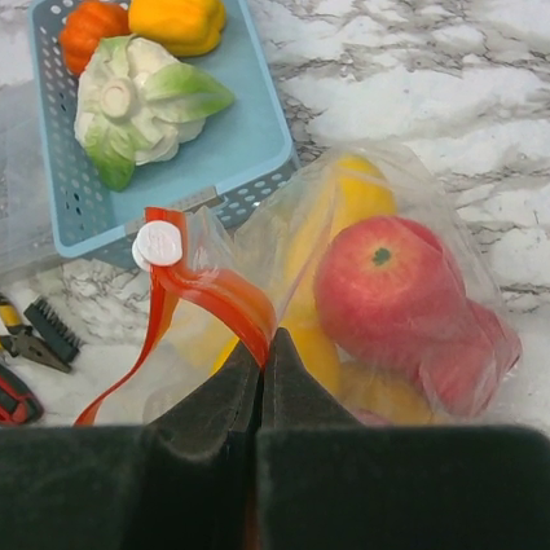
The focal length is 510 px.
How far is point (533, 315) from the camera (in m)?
0.364
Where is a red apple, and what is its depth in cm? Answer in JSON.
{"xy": [387, 281], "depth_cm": 23.5}
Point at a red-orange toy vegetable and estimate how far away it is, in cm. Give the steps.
Pixel: (97, 20)
Endpoints: (64, 52), (119, 5)
Span in the image = √((119 − 64)² + (52 − 5)²) = 72 px
Real span ≈ 7.1 cm
Distance = focal length × real span / span in the image = 510 × 7.1 / 72 = 50.3 cm
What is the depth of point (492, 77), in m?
0.422
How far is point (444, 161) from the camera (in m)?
0.415
